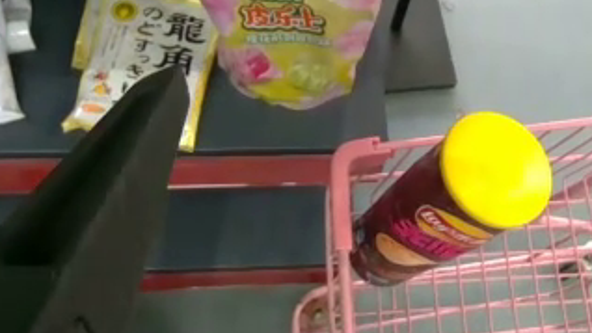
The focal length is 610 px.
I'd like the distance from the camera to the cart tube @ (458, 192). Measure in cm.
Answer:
Around 31.3cm
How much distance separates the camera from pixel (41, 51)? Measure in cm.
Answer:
Around 67.1cm
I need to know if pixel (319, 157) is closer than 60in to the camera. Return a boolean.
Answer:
True
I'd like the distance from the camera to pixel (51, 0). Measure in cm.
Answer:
Around 68.6cm
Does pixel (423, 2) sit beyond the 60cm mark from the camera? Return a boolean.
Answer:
True
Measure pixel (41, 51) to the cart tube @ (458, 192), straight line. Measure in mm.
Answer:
Around 520mm
